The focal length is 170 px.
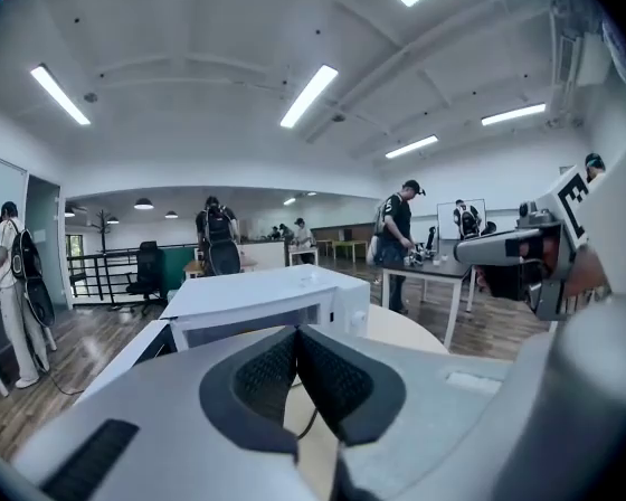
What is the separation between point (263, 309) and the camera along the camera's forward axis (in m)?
0.31

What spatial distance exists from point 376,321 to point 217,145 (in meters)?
3.91

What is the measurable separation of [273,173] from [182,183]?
6.256 ft

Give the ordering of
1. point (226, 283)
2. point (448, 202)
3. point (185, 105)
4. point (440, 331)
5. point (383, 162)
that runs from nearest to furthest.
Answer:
point (226, 283)
point (440, 331)
point (185, 105)
point (448, 202)
point (383, 162)

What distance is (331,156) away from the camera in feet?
14.02

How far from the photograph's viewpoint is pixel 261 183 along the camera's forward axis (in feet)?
11.01

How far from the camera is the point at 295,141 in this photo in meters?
3.68

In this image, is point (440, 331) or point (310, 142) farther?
point (310, 142)

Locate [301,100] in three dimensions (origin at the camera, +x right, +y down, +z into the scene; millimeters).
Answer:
(-115, -1949, 1728)

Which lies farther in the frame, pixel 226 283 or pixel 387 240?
pixel 387 240

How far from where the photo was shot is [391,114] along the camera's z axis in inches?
112.69

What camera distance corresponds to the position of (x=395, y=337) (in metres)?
0.57

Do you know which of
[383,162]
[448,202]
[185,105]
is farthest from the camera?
[383,162]

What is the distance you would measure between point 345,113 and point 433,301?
11.332 feet

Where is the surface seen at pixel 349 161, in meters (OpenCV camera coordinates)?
(1.115, -2.623, 4.618)

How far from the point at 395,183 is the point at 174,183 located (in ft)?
19.21

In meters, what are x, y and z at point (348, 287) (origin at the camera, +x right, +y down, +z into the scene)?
(0.081, 0.086, 0.385)

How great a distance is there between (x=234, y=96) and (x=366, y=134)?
3.16 meters

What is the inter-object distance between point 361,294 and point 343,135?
14.957ft

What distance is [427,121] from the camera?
2.83m

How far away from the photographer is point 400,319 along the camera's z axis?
0.69 m

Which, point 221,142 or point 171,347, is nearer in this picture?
point 171,347

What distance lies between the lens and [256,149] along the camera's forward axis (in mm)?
3221
